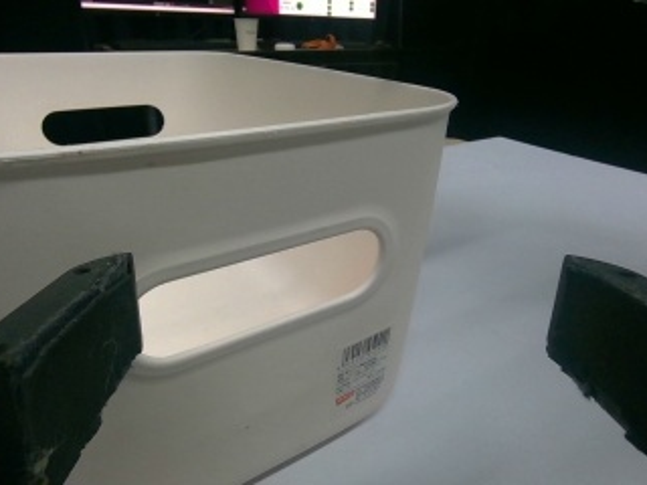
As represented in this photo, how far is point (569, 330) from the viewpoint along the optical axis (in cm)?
7.7

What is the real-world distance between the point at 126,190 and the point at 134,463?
92mm

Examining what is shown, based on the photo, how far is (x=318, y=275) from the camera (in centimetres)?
27.7

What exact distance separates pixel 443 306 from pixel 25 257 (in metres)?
0.260

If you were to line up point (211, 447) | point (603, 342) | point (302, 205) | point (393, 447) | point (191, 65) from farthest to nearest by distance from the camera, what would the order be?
point (191, 65)
point (393, 447)
point (211, 447)
point (302, 205)
point (603, 342)

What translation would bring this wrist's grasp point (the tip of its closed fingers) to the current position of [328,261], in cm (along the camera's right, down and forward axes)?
(-0.2, 0.4, 15.3)

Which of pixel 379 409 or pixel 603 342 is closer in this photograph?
pixel 603 342

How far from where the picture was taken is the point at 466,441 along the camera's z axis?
0.679 ft

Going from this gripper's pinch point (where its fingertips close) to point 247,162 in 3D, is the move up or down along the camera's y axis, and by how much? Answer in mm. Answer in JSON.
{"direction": "up", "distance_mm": 28}

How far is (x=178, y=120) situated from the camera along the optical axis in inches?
13.44

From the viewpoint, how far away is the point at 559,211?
0.467 meters

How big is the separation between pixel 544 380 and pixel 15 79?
14.57 inches

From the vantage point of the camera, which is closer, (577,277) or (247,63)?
(577,277)

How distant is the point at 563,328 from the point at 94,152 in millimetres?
97

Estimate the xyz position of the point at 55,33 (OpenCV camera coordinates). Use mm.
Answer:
(-671, -525, 1064)

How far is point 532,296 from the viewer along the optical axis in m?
0.321

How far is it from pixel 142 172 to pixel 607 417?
9.63 inches

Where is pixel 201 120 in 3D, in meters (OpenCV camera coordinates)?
(-0.097, -0.097, 0.342)

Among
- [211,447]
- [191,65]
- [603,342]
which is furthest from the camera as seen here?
[191,65]

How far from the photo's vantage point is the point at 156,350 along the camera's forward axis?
0.814ft

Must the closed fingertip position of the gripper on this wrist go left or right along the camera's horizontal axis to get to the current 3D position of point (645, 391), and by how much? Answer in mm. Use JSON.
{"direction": "right", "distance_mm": 44}

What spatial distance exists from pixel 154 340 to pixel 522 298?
0.818 feet

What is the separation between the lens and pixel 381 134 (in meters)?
0.137

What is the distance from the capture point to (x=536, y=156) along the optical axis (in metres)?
0.657

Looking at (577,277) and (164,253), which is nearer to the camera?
(577,277)

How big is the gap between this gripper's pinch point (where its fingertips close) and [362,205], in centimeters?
3.8

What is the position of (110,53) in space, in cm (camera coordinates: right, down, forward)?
(-15.0, -13.3, 30.1)
